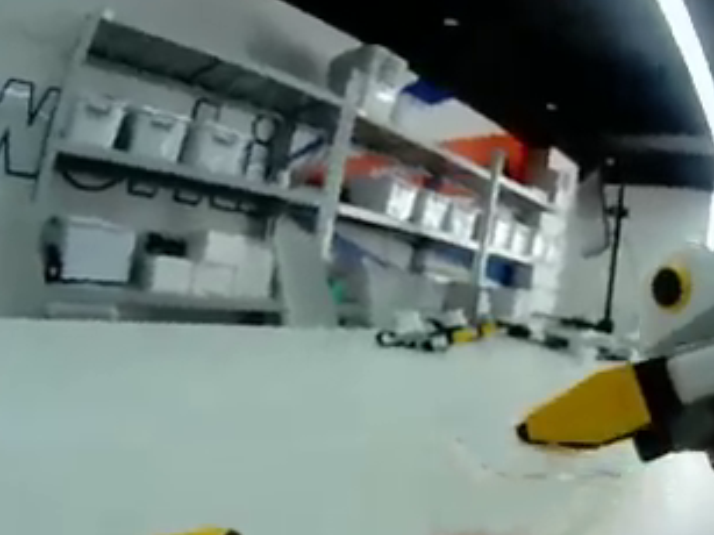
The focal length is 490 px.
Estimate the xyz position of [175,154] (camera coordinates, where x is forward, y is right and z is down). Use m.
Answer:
(2.341, -0.946, -0.567)

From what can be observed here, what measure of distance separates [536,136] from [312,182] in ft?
9.27

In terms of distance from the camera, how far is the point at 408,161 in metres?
3.81

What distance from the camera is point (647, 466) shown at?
444 mm

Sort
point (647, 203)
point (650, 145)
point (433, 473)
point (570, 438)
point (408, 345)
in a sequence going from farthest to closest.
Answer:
1. point (647, 203)
2. point (650, 145)
3. point (408, 345)
4. point (433, 473)
5. point (570, 438)

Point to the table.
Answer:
[45,464]

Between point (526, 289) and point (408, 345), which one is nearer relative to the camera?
point (408, 345)

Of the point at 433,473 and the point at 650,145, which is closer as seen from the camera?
the point at 433,473

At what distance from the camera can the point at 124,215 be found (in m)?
2.63

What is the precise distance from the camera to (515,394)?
2.629ft

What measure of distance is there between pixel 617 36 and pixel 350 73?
1.99 metres

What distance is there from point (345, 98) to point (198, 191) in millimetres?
1011

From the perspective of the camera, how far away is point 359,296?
3006 mm

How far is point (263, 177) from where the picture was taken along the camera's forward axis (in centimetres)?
315.0

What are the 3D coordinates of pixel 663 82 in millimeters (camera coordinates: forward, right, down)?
(3437, 2475, -1701)

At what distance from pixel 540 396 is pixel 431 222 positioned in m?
2.73

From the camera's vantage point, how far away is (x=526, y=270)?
192.35 inches

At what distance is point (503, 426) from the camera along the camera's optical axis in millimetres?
591
